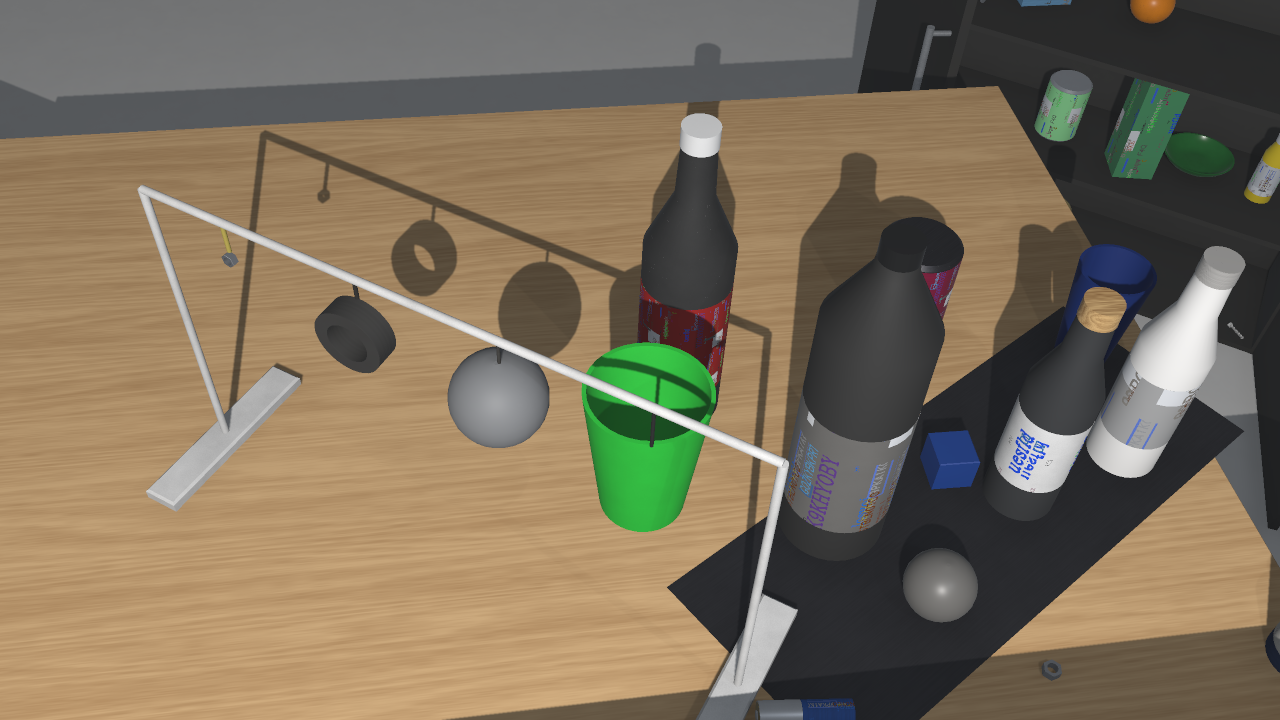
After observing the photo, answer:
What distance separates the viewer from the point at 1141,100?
2.011m

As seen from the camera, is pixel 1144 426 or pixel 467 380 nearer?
pixel 467 380

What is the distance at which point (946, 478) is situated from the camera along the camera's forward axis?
101.5 centimetres

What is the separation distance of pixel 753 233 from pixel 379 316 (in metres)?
0.548

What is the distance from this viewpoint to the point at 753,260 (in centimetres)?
121.3

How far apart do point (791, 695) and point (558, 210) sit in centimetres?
58.0

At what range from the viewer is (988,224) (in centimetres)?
126.5

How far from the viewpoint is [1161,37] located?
200.6 cm

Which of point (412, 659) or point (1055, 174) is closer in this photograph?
point (412, 659)

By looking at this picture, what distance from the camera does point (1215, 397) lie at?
2.101 metres

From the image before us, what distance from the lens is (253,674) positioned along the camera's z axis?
0.887 meters

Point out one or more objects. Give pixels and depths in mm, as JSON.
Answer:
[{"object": "ball", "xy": [498, 398], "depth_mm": 750}, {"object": "cup", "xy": [634, 466], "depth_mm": 761}]

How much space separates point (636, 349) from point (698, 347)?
0.195 m

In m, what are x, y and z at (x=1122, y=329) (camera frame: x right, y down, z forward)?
(0.436, -0.028, 1.079)

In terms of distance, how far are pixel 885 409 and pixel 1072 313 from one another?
348 mm

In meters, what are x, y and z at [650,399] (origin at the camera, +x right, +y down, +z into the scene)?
(0.007, 0.027, 0.825)

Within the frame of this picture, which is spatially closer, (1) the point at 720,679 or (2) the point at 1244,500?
(1) the point at 720,679

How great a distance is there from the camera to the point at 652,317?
3.191 ft
